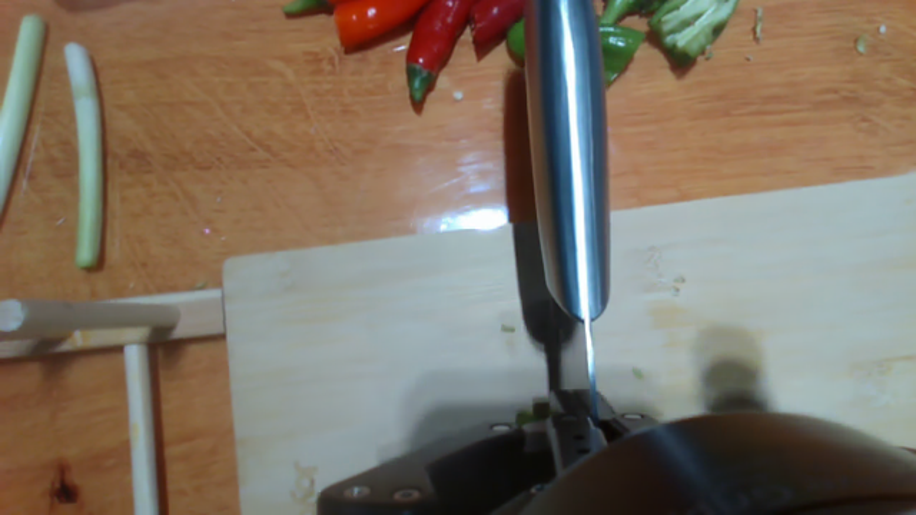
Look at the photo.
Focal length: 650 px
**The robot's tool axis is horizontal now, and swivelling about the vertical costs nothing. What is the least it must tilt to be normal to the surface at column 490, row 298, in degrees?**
89

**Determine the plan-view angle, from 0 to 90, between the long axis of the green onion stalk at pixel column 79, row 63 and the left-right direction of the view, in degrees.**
83

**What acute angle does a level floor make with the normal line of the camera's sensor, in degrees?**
84

